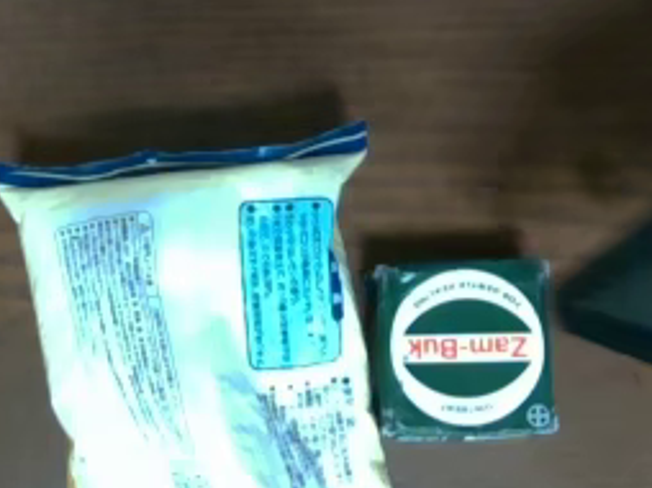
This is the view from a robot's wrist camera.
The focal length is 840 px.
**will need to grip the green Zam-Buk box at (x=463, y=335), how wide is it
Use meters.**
0.061m.

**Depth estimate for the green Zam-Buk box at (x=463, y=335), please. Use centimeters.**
29.8cm.

